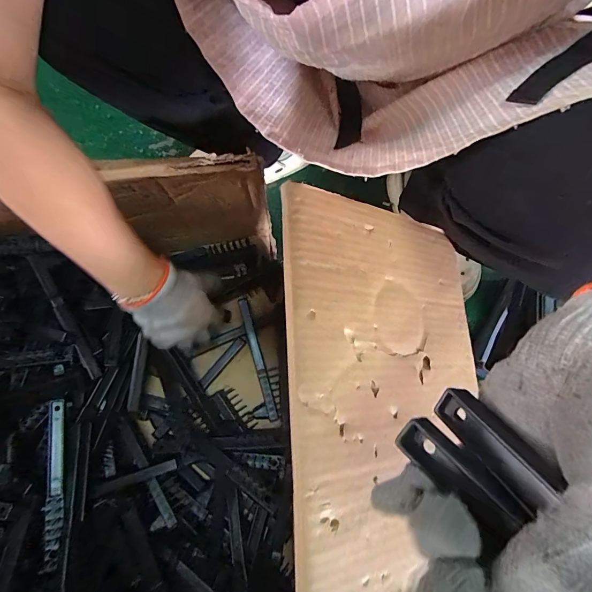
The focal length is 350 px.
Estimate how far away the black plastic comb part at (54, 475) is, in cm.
40.2
